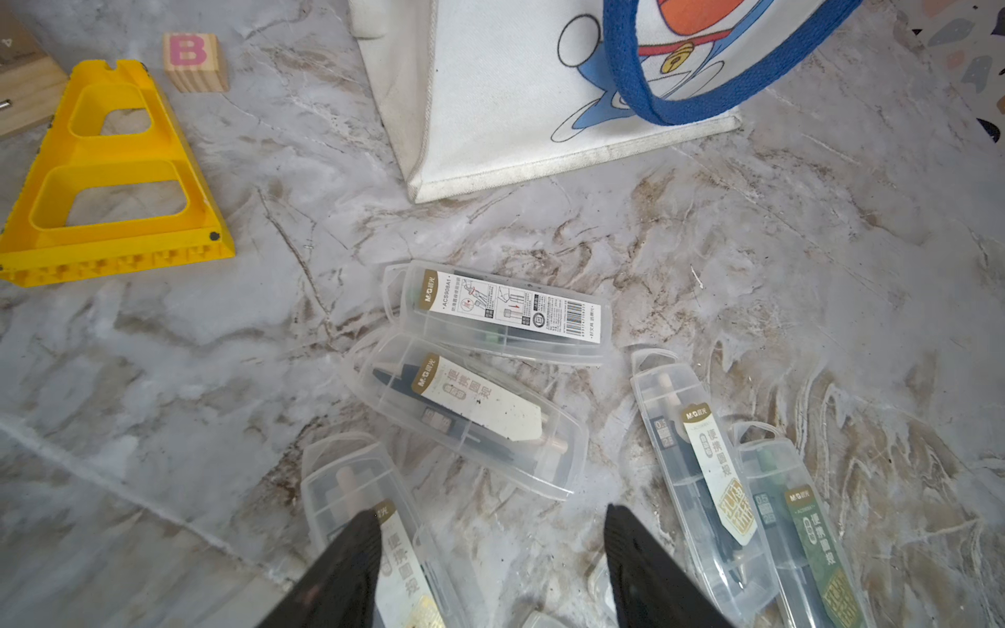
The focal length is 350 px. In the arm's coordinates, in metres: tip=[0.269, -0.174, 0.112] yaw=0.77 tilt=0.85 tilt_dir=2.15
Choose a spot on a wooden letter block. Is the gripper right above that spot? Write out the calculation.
Wooden letter block: pixel (193, 59)
Spot straight below the gripper: (455, 498)
Offset right in the picture ~ -0.178 m
Offset up in the picture ~ 0.241 m
Picture right, in the arm's axes = (cos(yaw), sin(yaw)) = (cos(0.77), sin(0.77)) = (0.718, 0.696)
Picture up, in the arm's axes = (-sin(yaw), cos(yaw)) = (-0.696, 0.718)
Move = offset right * picture right + offset up * picture up = -0.178 * (0.718, 0.696) + 0.241 * (-0.696, 0.718) = (-0.296, 0.049) m
New position = tip + move = (0.269, -0.174) + (-0.296, 0.049) = (-0.027, -0.125) m
Length of the move = sqrt((-0.296)**2 + 0.049**2) = 0.300 m
Lined up (within 0.02 m)? 0.300 >= 0.02, so no
